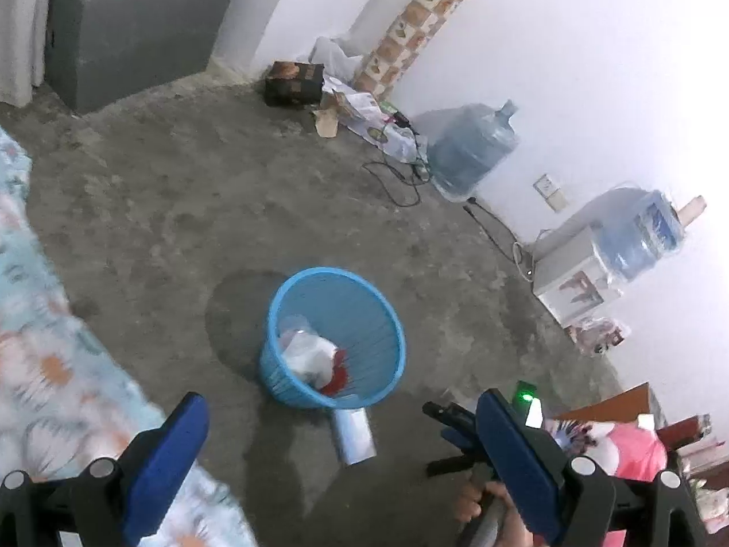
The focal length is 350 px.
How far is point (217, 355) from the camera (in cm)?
68.7
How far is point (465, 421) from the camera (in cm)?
36.9
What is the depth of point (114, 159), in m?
0.754
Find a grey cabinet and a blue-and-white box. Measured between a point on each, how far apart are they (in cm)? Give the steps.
Grey cabinet: at (130, 33), depth: about 65.0 cm
Blue-and-white box: at (355, 433), depth: about 70.3 cm
Offset across the image: about 123.2 cm
Depth offset = 70.3 - 65.0 = 5.3 cm
Straight-line distance = sqrt(offset across the image^2 + depth offset^2) = sqrt(123.2^2 + 5.3^2) = 123.3 cm
